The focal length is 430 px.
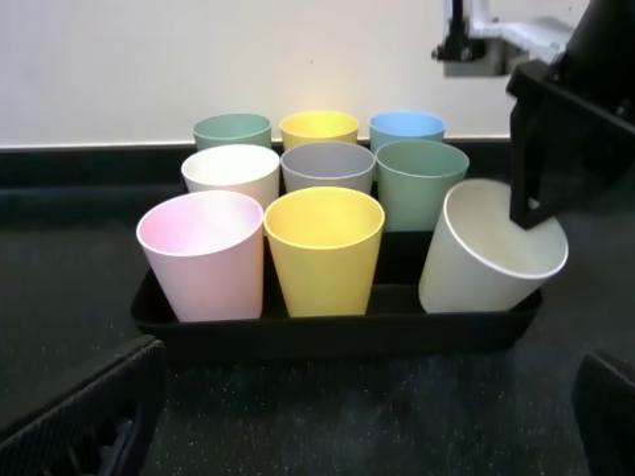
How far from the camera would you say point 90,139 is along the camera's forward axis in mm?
489

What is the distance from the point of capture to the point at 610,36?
0.171 meters

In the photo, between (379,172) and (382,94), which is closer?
(379,172)

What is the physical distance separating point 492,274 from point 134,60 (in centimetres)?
40.3

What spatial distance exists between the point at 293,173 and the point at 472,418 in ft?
0.690

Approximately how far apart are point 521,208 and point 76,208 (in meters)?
0.444

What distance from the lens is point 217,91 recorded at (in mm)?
456

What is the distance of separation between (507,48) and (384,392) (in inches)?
8.35

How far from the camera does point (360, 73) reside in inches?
17.46

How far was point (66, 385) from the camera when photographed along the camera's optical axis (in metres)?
0.077

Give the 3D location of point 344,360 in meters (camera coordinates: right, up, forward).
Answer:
(0.019, -0.082, 0.288)

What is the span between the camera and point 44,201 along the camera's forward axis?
488 millimetres

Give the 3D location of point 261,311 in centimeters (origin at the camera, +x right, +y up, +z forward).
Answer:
(-3.9, -5.2, 30.8)

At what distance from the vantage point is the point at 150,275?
0.301 meters

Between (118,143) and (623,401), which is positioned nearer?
(623,401)

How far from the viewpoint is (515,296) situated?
0.797 ft

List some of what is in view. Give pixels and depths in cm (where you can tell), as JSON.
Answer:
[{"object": "black tray", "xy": [330, 328], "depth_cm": 26.7}, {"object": "tilted cup", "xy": [490, 258]}]

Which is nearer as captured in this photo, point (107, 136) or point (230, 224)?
point (230, 224)
